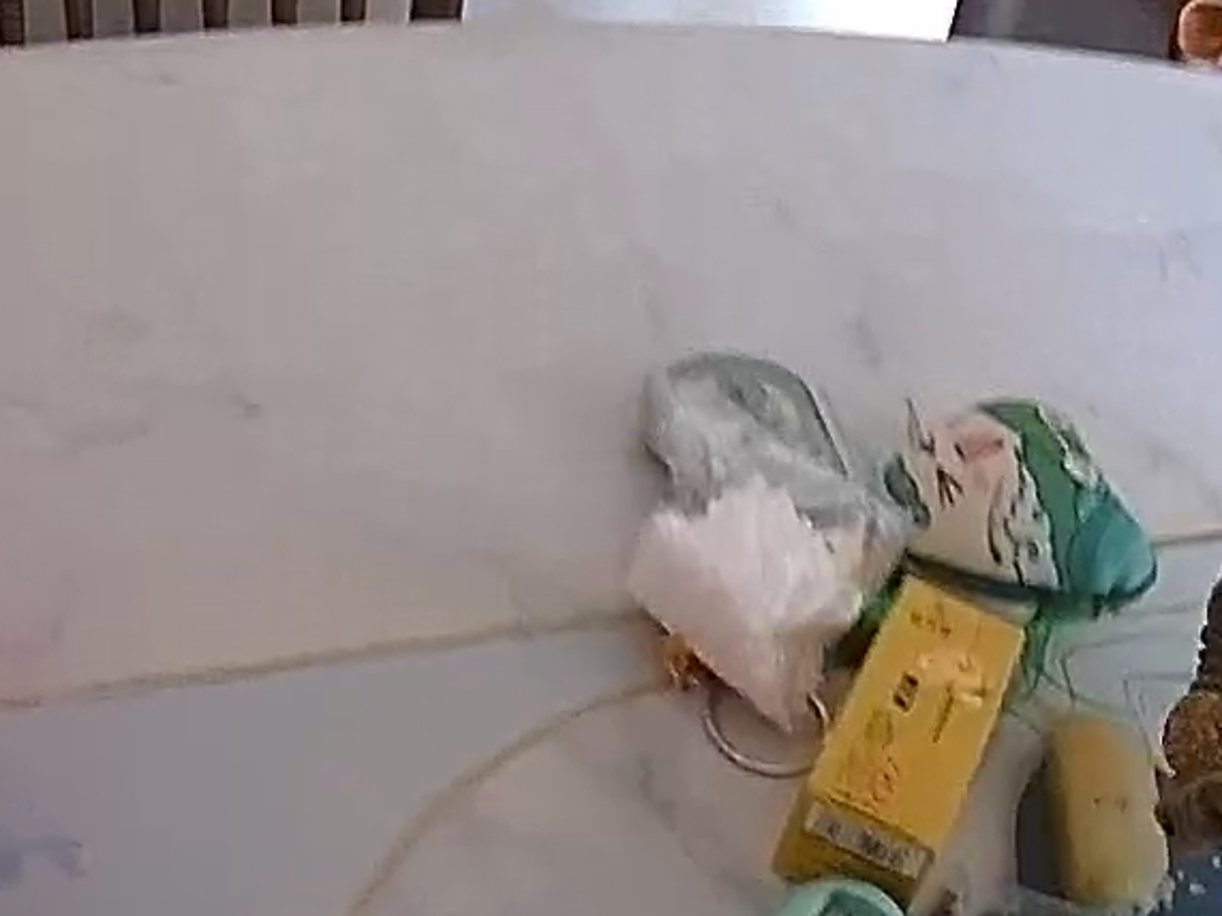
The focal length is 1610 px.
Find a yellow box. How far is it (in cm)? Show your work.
Location: (882, 797)
Edge pixels: (836, 720), (972, 781)
Size in pixels = √((972 − 836)² + (781 − 720)²) = 149 px
Actual size ≈ 3.2 cm
Depth = focal length × actual size ÷ size in pixels = 1610 × 3.2 ÷ 149 = 34.6 cm
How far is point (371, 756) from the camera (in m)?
0.352
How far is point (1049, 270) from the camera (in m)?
0.517
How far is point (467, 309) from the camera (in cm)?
46.0
